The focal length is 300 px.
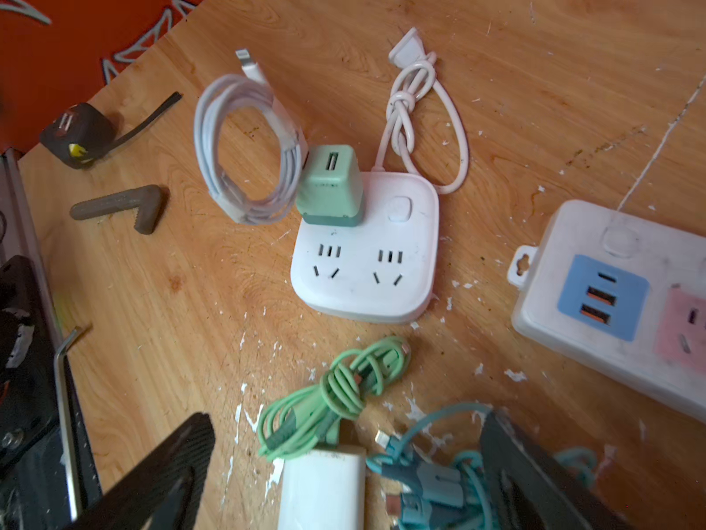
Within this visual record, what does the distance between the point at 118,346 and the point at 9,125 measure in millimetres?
406

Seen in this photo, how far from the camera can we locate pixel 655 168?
202 millimetres

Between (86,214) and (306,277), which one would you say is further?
(86,214)

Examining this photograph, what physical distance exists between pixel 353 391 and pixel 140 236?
26.6cm

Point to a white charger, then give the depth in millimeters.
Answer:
[322, 486], 166 millimeters

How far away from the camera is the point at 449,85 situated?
265mm

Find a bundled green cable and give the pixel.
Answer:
(335, 389)

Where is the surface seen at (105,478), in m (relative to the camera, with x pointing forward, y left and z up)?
(0.222, 0.185, -0.149)

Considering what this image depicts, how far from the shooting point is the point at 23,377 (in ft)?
0.861

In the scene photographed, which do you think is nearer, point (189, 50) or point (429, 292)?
point (429, 292)

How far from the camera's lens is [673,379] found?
0.142m

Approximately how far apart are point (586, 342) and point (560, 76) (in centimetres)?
20.6

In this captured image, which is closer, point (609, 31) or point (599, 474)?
point (599, 474)

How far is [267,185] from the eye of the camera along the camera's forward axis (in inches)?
10.91

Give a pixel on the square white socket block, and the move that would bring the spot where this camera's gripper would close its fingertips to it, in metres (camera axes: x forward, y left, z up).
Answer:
(364, 283), offset (0.096, -0.010, 0.037)

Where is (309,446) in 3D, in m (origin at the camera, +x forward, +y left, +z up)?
(0.167, 0.025, -0.094)

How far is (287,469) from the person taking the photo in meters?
0.172

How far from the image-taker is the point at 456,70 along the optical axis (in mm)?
268

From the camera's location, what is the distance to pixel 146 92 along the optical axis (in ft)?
1.236

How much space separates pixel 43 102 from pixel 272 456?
0.573m

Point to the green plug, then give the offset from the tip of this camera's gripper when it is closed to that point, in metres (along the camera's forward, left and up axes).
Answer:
(331,184), offset (0.069, 0.009, 0.090)
